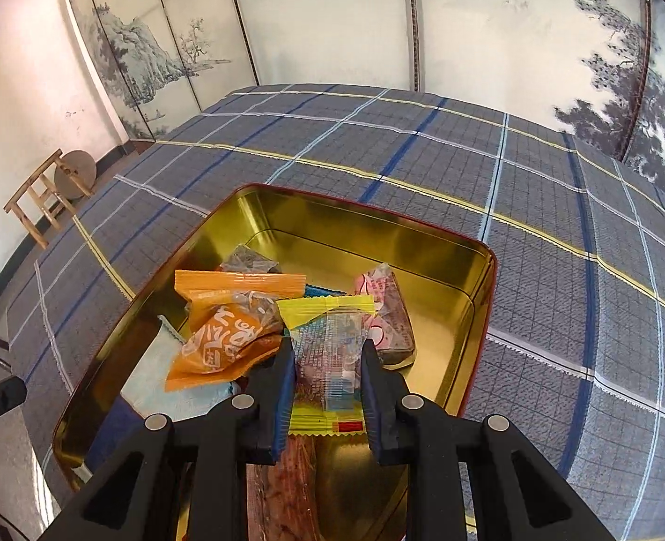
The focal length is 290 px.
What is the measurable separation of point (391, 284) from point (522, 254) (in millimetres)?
126

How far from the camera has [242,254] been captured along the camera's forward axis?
0.601 feet

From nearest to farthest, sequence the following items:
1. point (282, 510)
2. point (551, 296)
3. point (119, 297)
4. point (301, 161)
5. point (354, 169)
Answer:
point (282, 510) < point (551, 296) < point (119, 297) < point (354, 169) < point (301, 161)

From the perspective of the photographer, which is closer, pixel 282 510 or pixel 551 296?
pixel 282 510

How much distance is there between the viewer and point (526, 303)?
0.17 m

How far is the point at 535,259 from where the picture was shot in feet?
0.61

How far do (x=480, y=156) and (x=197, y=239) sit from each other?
293mm

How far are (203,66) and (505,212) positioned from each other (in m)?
1.14

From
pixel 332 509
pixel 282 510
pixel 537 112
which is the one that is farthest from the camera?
pixel 537 112

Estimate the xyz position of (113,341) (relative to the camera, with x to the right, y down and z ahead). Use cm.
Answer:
(-13.0, 4.2, 13.1)

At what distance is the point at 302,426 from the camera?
0.10 m

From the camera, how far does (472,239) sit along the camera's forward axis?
13.8 centimetres

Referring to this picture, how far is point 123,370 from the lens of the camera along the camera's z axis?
0.454 feet

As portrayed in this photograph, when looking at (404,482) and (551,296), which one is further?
(551,296)

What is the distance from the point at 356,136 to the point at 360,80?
0.42 m

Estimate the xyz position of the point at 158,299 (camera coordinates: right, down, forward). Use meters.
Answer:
(-0.109, 0.018, 0.158)

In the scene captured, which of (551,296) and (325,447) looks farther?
(551,296)

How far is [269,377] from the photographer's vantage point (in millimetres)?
88

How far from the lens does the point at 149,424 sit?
6.0 cm

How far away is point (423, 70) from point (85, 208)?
72.6 cm

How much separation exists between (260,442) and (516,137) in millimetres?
421

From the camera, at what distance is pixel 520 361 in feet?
0.47

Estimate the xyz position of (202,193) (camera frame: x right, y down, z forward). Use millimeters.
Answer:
(-144, -86, 289)
